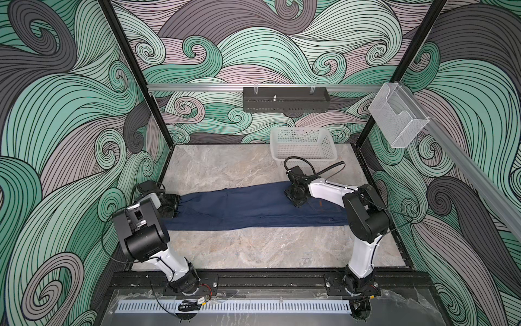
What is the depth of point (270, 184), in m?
1.055
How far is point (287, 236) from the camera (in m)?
0.876
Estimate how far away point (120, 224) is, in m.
0.473
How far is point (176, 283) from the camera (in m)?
0.634
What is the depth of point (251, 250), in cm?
83.7
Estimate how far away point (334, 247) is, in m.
0.847
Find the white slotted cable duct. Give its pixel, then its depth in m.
(155, 306), 0.707 m
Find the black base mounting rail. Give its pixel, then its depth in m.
(224, 284), 0.758 m
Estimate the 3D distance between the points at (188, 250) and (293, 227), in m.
0.468
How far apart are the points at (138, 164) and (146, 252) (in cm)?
60.4
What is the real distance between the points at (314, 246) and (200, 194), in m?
0.584
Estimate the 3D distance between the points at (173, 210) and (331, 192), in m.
0.644
